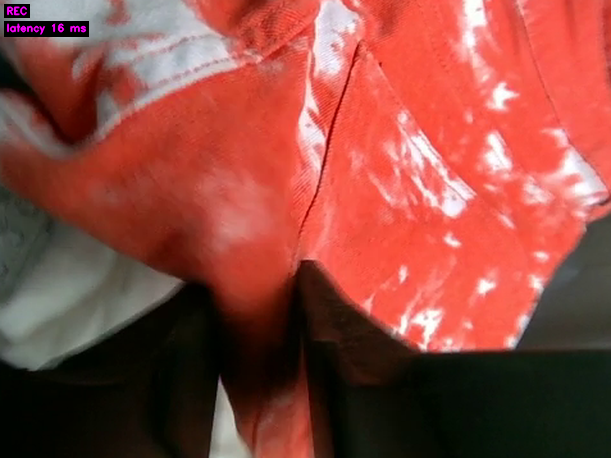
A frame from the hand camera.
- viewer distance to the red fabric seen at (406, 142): 16.8 centimeters
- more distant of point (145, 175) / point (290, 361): point (290, 361)
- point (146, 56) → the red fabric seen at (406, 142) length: 9.6 centimeters
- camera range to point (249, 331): 11.5 centimeters
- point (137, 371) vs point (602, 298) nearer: point (137, 371)
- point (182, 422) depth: 8.1 centimeters
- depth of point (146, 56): 9.9 centimeters
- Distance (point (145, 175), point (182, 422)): 4.7 centimeters
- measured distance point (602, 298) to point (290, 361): 28.5 centimeters
